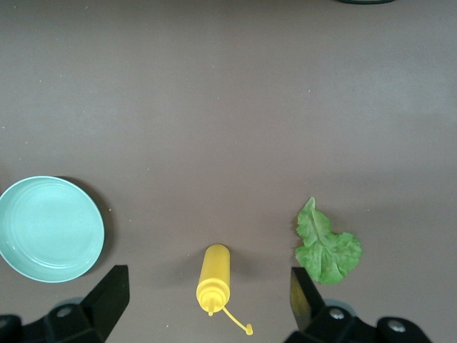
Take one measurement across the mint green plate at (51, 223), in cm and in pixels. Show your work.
Real size ≈ 19.7 cm
Opposite edges: (52, 176), (52, 281)
Size in pixels = 281 - 176 = 105 px
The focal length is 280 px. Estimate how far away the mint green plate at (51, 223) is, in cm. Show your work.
Depth = focal length · real size / size in pixels = 280 · 19.7 / 105 = 52.5 cm
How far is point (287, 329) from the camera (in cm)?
54.3
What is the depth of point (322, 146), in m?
0.492
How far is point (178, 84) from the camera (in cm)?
47.9
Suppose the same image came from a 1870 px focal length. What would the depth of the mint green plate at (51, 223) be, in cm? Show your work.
Depth = focal length · real size / size in pixels = 1870 · 19.7 / 105 = 350.8 cm
